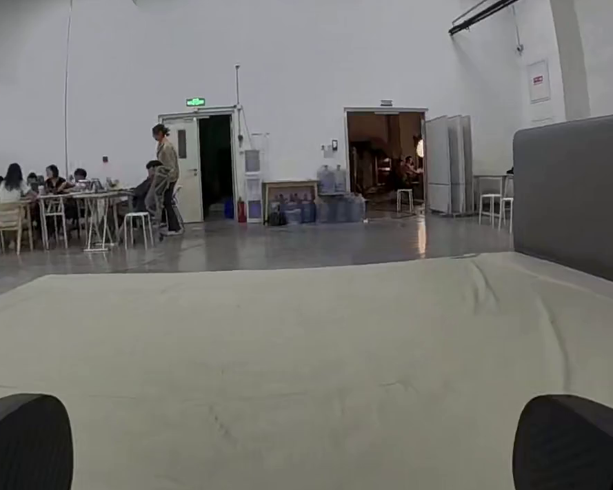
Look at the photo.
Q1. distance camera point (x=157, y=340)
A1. That's 835 millimeters.

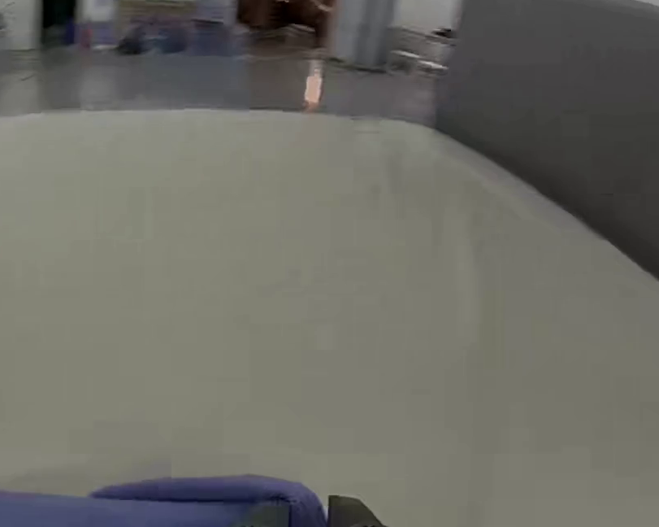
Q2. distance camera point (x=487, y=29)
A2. That's 1141 millimeters.

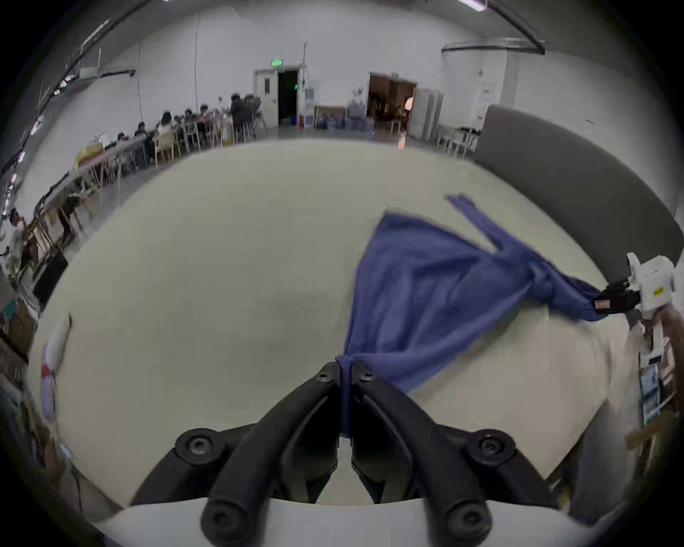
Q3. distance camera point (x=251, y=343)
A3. That's 211 millimeters.

